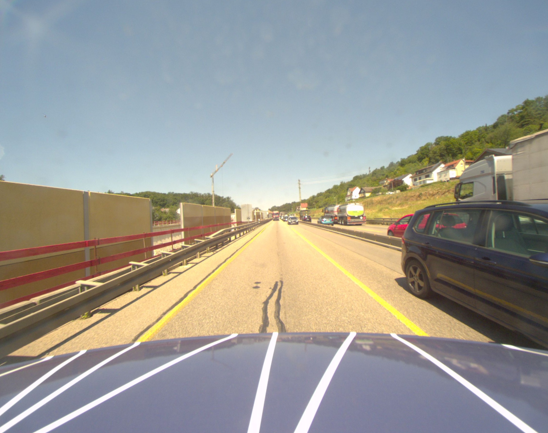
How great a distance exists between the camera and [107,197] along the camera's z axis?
11076 millimetres

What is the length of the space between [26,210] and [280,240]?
38.4 ft

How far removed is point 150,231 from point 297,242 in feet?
30.4

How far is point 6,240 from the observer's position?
690 cm

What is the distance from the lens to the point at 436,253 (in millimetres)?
3434

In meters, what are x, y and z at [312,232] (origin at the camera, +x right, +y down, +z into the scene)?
(3.63, 1.46, 21.47)

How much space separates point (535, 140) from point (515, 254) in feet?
23.2

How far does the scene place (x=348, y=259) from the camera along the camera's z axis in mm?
8300

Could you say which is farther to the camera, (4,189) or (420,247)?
(4,189)

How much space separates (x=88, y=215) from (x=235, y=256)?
657 centimetres

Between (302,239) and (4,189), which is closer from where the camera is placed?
(4,189)

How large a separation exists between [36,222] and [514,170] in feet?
55.9

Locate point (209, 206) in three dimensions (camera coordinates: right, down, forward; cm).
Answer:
(-759, -115, 2723)

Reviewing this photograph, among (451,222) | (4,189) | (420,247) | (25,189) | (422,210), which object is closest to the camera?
(451,222)

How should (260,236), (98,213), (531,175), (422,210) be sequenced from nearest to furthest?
(531,175) < (98,213) < (260,236) < (422,210)

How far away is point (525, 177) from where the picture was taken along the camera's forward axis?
27.7ft

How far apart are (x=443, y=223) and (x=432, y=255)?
53 cm

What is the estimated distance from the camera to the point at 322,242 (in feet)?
44.4

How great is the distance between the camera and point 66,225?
8856 mm

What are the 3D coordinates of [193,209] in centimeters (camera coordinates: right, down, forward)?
(-770, -70, 2212)

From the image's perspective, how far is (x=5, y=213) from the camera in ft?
22.7

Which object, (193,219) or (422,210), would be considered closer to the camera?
(193,219)

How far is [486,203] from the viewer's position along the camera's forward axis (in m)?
9.60
